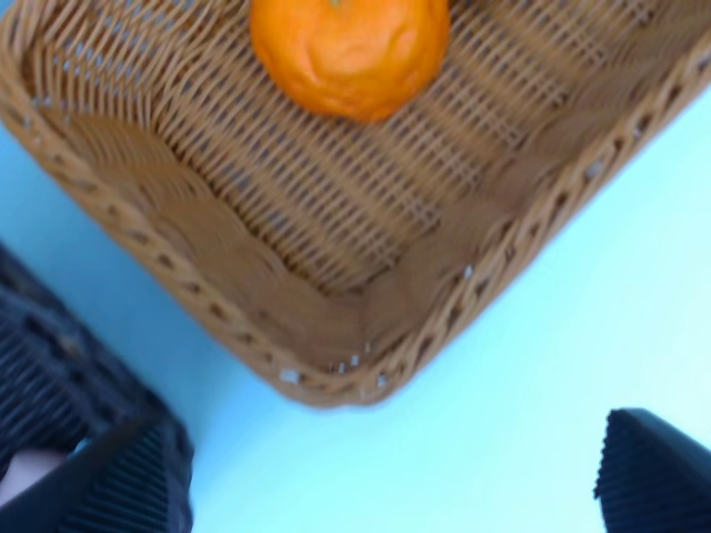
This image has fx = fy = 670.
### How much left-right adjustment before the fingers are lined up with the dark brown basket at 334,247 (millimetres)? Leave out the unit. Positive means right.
-13

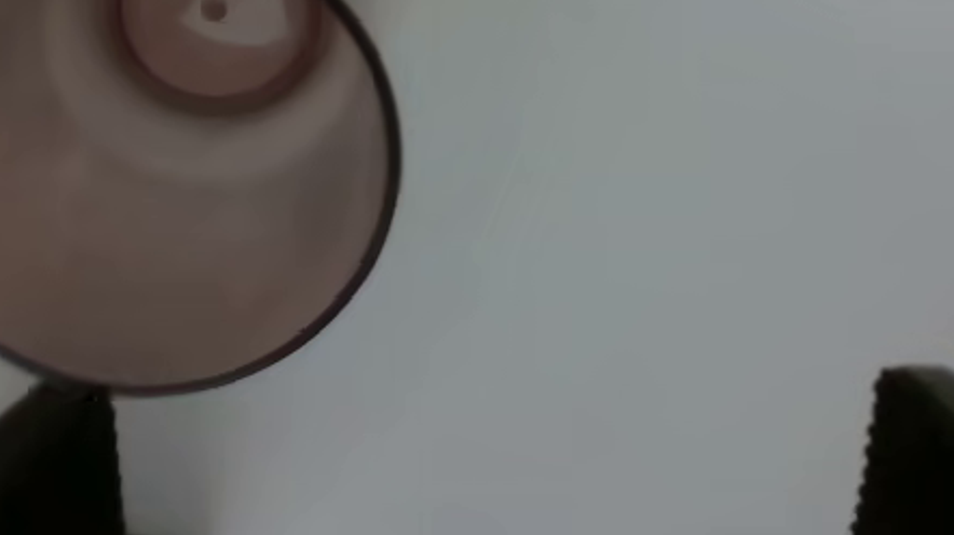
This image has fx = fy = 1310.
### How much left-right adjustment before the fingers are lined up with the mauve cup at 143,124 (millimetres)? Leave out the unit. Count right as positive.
-65

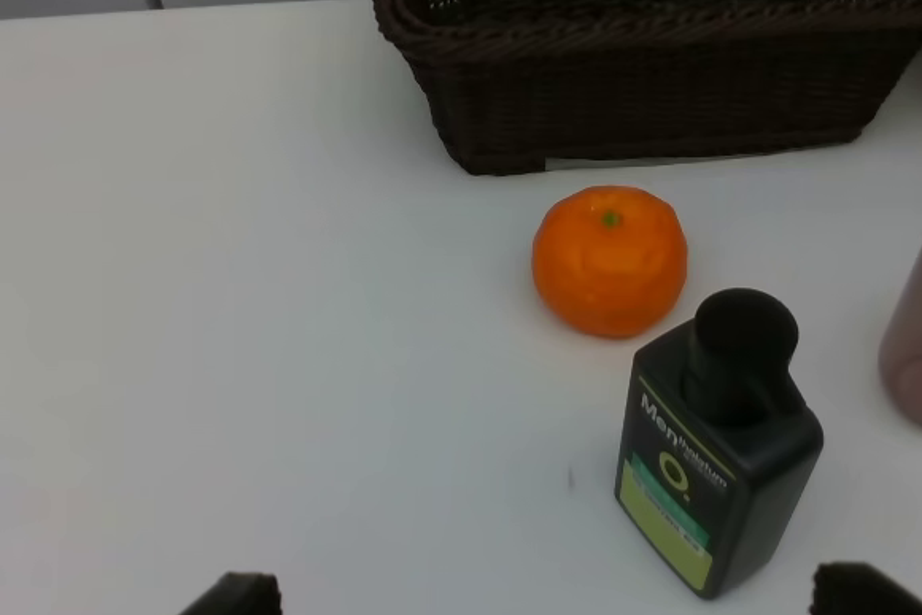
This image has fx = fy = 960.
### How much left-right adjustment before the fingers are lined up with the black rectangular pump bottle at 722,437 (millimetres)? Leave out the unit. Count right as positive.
+65

